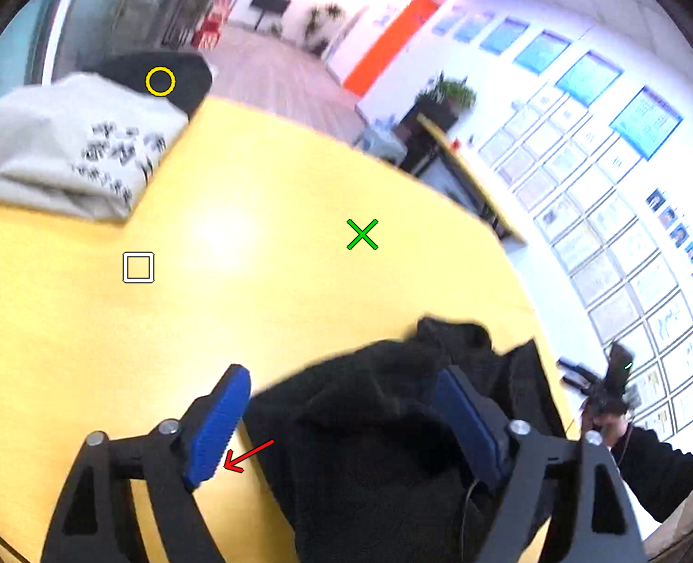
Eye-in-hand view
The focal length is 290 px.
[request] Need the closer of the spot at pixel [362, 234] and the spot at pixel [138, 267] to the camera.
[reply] the spot at pixel [138, 267]
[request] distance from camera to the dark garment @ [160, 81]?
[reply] 29.8 cm
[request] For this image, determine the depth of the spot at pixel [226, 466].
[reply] 16.5 cm
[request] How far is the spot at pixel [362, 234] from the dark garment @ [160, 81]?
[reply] 43.9 cm
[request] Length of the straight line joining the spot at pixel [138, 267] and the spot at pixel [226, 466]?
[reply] 19.2 cm
